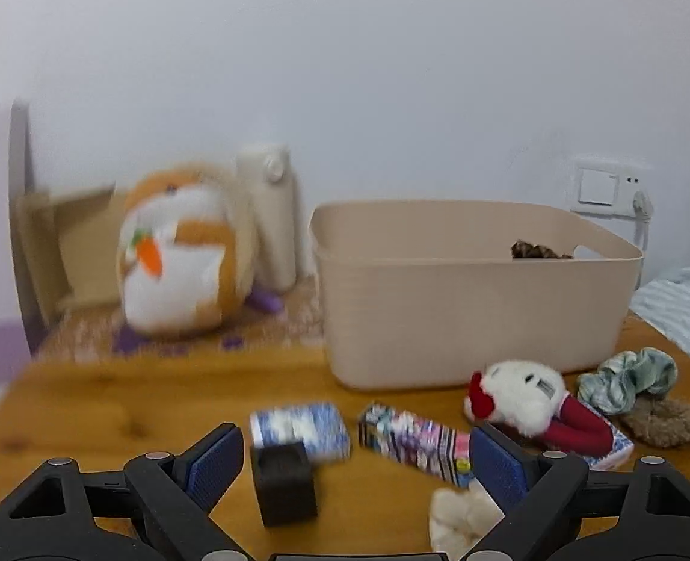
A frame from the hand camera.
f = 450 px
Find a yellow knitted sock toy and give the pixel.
This photo doesn't show any yellow knitted sock toy.
The green scrunchie — depth, in centimetres?
28.7cm
Locate the cream scrunchie with one point.
column 458, row 517
Pixel column 382, row 12 is further than the black cube at column 285, row 484 by how much, in centimetres?
28.2cm
From where the camera is, is pixel column 468, row 186 the more distant one compared to pixel column 31, row 206?
yes
Point to the white flask, then give the depth in centimetres.
column 272, row 213, 51.7cm
Between pixel column 616, row 399 and pixel column 365, row 174, what's the distance, in centimetres?
41.1cm
